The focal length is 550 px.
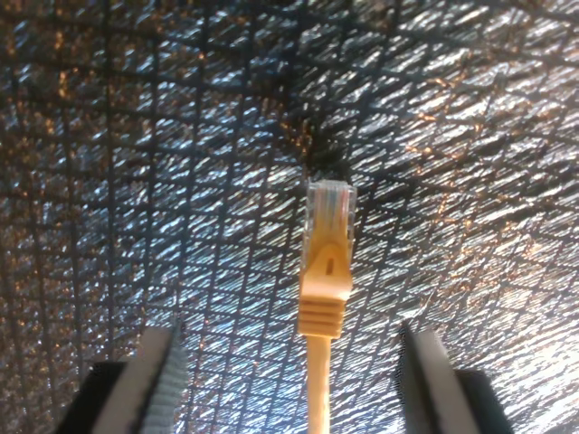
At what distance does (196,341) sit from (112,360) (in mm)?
27

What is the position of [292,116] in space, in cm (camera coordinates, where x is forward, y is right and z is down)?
(12.0, -0.1, -2.2)

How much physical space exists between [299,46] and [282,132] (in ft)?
0.066

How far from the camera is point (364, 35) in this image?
109mm

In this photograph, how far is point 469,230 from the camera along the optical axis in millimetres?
143

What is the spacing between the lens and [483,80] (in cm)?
11.7

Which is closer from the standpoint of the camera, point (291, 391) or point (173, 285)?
point (173, 285)

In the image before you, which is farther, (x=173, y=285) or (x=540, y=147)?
(x=173, y=285)

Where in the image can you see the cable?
[326, 270]

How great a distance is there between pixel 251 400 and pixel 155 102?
4.38 inches

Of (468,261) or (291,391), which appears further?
(291,391)

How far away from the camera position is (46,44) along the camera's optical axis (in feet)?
0.349

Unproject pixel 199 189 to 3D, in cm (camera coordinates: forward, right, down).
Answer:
(13.2, -2.3, -0.6)

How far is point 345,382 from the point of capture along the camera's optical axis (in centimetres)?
18.1

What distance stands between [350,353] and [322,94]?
0.089 metres

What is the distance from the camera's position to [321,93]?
117 mm

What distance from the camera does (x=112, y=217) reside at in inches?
5.33

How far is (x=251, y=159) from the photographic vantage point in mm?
127
